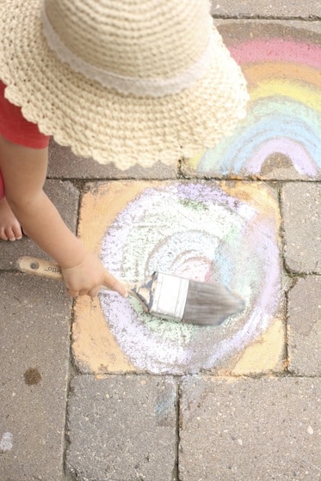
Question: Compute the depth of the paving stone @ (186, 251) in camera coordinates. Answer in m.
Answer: 1.027

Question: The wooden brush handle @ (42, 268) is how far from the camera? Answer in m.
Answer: 0.951

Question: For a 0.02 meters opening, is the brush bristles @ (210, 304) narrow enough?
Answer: Nope

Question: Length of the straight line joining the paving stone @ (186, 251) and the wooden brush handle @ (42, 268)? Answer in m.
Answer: 0.178

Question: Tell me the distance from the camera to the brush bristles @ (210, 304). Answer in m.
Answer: 0.985

